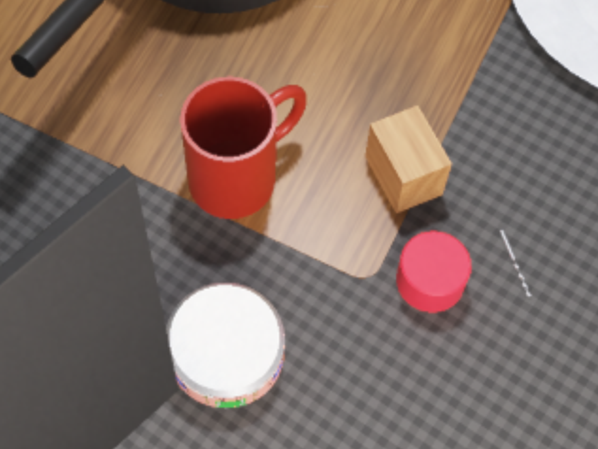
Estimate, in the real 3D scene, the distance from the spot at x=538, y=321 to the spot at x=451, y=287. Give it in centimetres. ~7.7cm
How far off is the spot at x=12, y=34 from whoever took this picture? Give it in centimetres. ~101.8cm
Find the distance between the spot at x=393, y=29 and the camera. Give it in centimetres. ~103.0cm
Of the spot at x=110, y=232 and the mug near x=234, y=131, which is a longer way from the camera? the mug near x=234, y=131
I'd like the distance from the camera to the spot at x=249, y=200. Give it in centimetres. ~93.4cm
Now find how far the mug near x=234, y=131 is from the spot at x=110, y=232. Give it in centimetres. ~42.7cm
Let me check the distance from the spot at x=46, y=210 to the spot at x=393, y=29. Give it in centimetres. ~32.2cm
